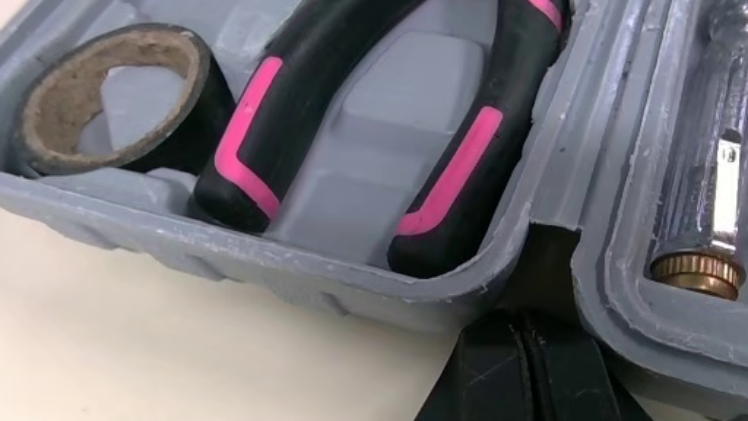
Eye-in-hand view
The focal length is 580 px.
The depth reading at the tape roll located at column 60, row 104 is 4 inches.
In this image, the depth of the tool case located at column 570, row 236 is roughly 3 inches.
